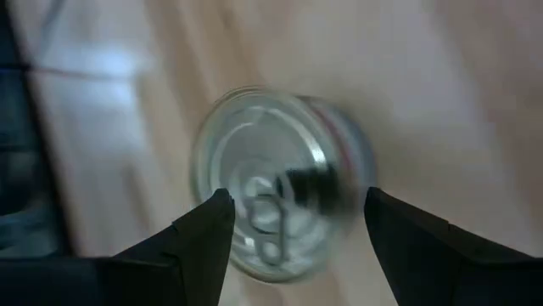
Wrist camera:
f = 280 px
Operator: what's the side-to-side gap from the fingers to the tin at 280,216
(Unit: cm) Positive means right.
Robot: -0.7
Operator: distance camera the tin at 280,216
(Unit: cm)
Robot: 11.6
